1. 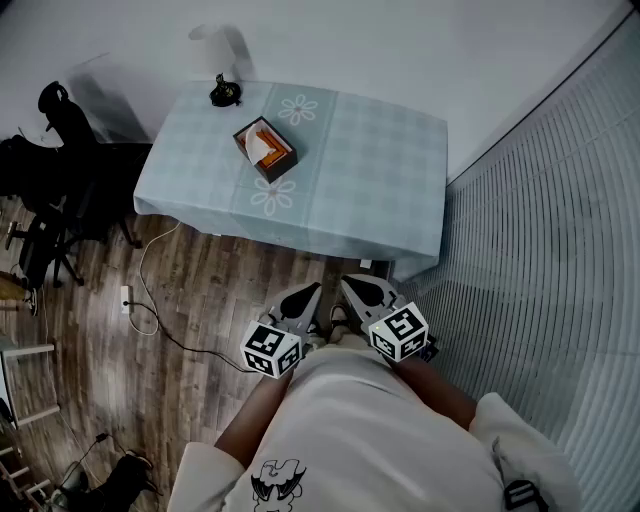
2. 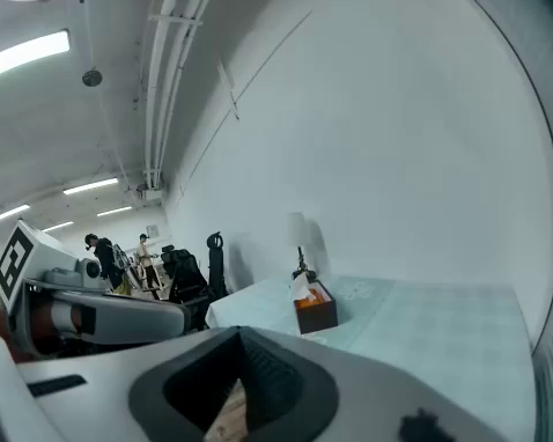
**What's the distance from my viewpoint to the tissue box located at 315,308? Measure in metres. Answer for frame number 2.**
approx. 0.50 meters

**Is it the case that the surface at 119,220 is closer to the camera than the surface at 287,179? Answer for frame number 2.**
no

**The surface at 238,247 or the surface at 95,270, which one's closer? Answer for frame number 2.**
the surface at 95,270

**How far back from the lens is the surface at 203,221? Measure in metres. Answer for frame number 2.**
approx. 2.27 meters

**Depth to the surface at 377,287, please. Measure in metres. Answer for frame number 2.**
approx. 0.69 meters

